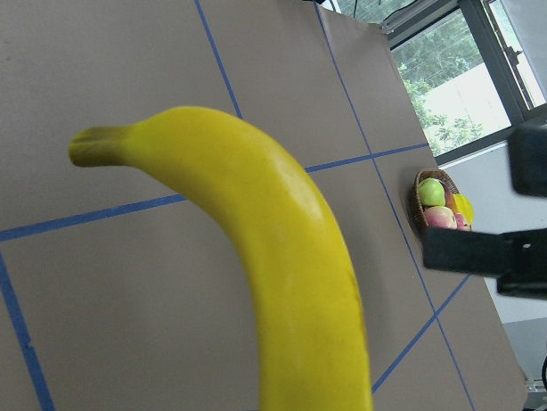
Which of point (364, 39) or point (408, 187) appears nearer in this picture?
point (408, 187)

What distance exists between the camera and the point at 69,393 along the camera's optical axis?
383 mm

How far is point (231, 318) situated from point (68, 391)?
20.9 cm

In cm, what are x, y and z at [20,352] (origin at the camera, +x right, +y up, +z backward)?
(-22.5, -13.1, -36.7)

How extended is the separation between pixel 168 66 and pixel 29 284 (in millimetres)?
356

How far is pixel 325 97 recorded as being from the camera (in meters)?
0.902

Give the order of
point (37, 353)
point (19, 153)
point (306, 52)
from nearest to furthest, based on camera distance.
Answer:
1. point (37, 353)
2. point (19, 153)
3. point (306, 52)

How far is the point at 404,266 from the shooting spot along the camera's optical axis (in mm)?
921

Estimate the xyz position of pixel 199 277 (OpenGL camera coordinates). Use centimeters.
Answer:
(-9.4, -9.2, -52.5)

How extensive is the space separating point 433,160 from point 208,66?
843 mm

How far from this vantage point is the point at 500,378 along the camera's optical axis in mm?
1105

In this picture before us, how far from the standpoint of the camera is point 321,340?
11.2cm

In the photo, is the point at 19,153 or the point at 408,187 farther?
the point at 408,187

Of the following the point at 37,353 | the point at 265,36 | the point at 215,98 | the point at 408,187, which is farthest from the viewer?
the point at 408,187

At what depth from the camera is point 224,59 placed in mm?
696

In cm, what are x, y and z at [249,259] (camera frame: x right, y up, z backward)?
(-0.7, -1.7, -12.7)

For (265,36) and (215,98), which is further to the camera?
(265,36)

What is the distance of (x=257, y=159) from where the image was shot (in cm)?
13.6

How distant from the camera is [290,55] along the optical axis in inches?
33.55

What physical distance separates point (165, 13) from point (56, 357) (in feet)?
1.633

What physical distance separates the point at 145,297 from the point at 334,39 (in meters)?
0.811

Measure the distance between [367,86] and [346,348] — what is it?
104.7cm

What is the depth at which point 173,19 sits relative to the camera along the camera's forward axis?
63.8cm
